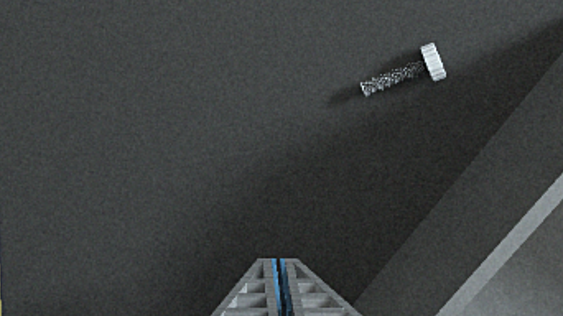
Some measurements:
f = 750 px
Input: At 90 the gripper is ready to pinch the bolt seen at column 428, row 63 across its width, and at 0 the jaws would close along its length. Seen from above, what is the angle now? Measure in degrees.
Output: 25
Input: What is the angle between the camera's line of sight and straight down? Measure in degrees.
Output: 20
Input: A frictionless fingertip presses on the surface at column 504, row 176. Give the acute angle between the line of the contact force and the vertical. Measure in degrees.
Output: 90
